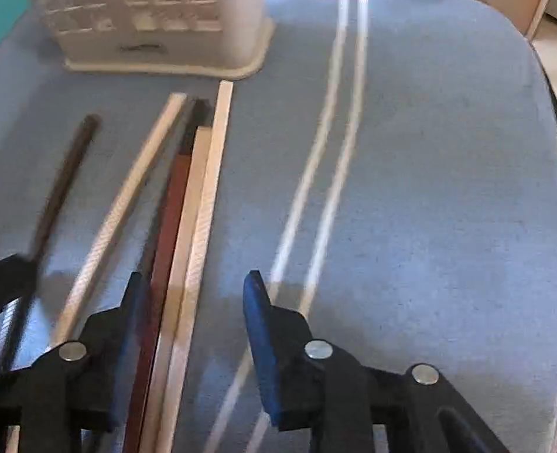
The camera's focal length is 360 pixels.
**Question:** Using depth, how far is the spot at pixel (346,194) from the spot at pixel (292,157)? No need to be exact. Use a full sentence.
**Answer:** The Euclidean distance from the spot at pixel (346,194) to the spot at pixel (292,157) measures 1 inch.

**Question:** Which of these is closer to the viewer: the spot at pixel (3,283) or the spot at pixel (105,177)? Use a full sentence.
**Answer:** Comparing the spot at pixel (3,283) and the spot at pixel (105,177), the smaller distance from the camera belongs to the spot at pixel (3,283).

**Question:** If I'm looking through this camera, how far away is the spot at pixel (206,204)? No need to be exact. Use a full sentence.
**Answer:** The camera depth at the spot at pixel (206,204) is 6 inches.

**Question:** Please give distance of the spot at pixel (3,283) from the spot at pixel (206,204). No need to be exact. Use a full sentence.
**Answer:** Taking depth into account, the spot at pixel (3,283) and the spot at pixel (206,204) are 3 inches apart.

